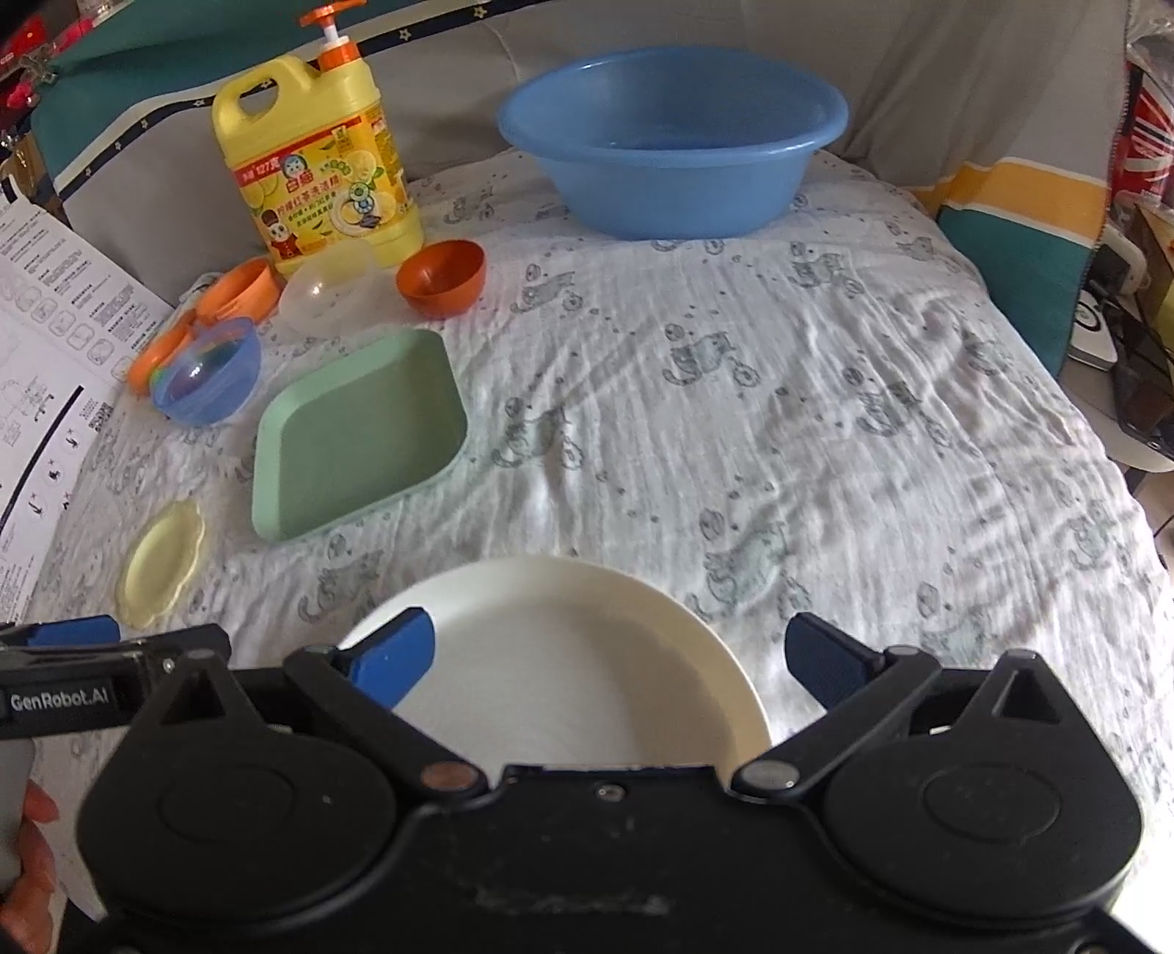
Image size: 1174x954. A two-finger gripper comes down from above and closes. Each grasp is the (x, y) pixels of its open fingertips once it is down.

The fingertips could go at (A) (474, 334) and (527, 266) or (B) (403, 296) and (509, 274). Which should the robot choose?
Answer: B

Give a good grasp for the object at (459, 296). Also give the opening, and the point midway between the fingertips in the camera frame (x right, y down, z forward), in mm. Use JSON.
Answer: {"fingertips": [[395, 318], [506, 272]], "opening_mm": 87, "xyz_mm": [-114, -136, 368]}

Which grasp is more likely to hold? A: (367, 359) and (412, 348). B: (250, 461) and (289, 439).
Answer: B

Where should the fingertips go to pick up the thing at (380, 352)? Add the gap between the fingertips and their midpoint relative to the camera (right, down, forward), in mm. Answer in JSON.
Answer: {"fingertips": [[250, 441], [302, 415]], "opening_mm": 45, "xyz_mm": [-228, -38, 323]}

